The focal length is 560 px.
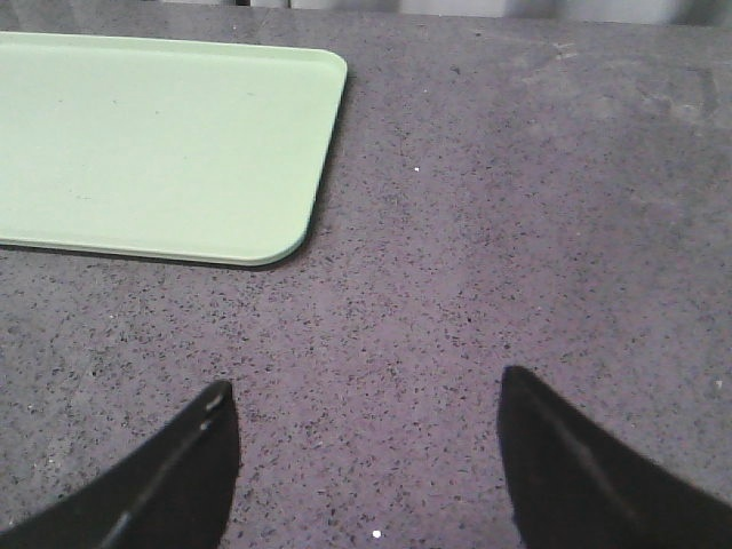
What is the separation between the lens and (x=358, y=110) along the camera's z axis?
1.595 feet

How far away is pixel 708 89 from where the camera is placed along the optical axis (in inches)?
19.81

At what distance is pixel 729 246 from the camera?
0.375 m

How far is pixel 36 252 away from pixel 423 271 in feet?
0.838

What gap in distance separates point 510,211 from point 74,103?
37.5cm

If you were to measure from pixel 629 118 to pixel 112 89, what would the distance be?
0.446 m

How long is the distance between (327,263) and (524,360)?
5.34 inches

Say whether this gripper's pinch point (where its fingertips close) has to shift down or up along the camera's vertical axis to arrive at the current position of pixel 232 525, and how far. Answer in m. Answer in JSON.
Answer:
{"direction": "down", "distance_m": 0.089}

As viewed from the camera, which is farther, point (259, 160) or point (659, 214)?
point (259, 160)

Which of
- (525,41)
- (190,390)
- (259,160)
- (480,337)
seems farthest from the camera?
(525,41)

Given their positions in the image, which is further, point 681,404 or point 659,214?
point 659,214

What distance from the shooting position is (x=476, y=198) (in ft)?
1.343

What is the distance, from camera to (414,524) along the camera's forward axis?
26.0 cm

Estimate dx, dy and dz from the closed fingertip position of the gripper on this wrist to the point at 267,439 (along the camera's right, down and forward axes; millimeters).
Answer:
(-51, 59, 171)

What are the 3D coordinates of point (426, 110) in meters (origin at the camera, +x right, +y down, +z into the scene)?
(0.055, -0.130, 0.486)

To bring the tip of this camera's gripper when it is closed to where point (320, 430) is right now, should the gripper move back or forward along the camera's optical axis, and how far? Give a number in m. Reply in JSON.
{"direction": "forward", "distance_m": 0.174}

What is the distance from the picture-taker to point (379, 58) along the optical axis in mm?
545

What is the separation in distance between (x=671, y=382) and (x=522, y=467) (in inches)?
9.89

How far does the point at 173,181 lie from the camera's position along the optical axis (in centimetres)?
41.9

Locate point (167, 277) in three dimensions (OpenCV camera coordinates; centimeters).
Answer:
(-12.4, 1.0, 36.0)

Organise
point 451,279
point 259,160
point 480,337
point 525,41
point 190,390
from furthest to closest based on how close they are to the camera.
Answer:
point 525,41
point 259,160
point 451,279
point 480,337
point 190,390

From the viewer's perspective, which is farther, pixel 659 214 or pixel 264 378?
pixel 659 214

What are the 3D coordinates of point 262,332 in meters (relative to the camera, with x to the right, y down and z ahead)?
(-0.059, 0.042, 0.331)

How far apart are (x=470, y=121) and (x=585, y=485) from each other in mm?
429

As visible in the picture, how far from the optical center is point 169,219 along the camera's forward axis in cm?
39.3

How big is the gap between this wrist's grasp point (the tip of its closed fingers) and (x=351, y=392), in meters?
0.192

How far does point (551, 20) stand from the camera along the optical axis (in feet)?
1.960
